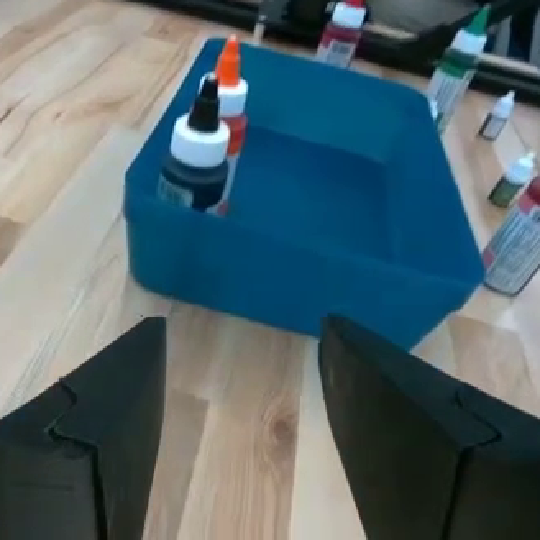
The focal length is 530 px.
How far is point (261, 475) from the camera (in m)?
0.234
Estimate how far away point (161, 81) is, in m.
0.528
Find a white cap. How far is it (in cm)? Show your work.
Pixel: (197, 146)
Edge pixels: (173, 136), (225, 149)
Size in pixels = √((225 - 173)² + (149 - 136)²) = 54 px
Physical size ≈ 2.6 cm
Distance = focal length · physical size / size in pixels = 530 · 2.6 / 54 = 25.5 cm
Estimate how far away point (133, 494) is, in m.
0.077
